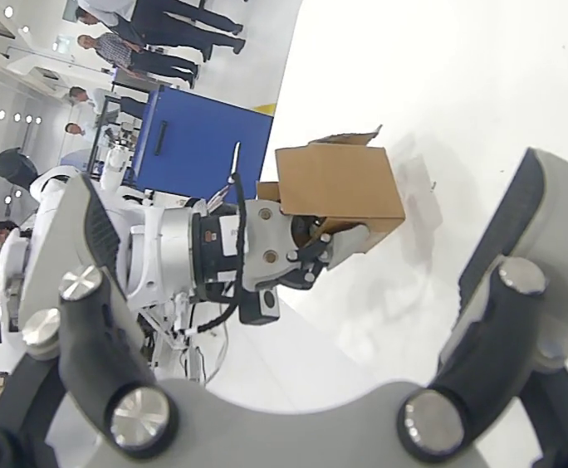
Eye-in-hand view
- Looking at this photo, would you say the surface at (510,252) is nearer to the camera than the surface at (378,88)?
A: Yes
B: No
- A
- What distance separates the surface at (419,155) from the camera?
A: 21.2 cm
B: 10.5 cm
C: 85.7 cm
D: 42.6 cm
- D
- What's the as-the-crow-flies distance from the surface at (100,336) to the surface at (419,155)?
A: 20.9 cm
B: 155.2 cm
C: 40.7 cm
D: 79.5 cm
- C
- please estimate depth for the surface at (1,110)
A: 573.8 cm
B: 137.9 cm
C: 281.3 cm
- A
